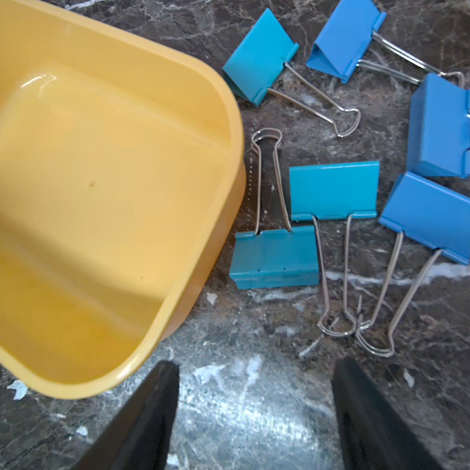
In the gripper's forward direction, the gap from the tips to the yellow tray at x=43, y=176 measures 0.155 meters.
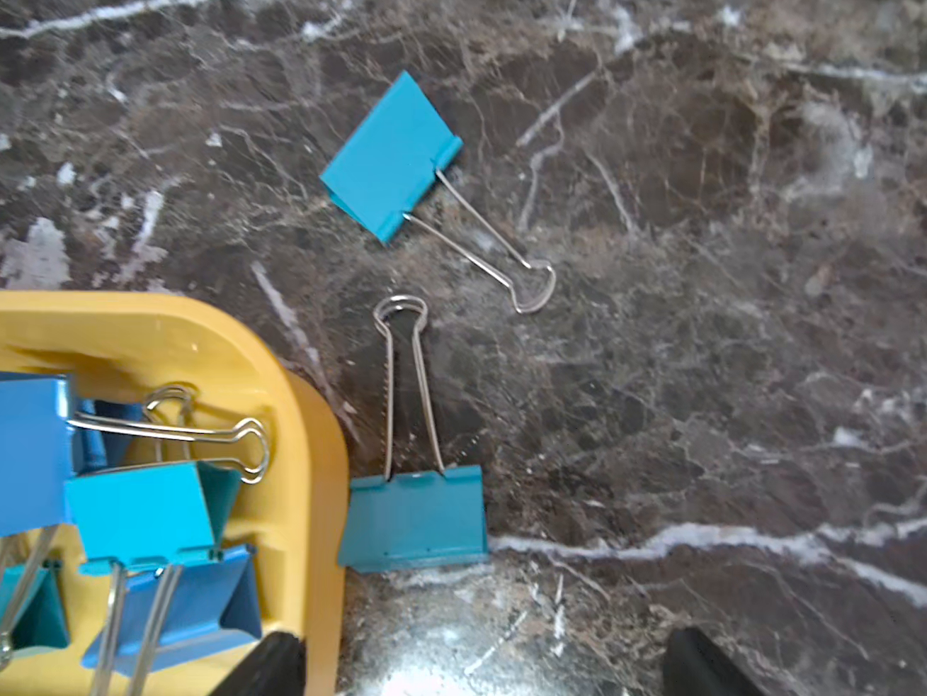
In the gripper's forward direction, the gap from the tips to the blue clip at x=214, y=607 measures 0.048 meters.
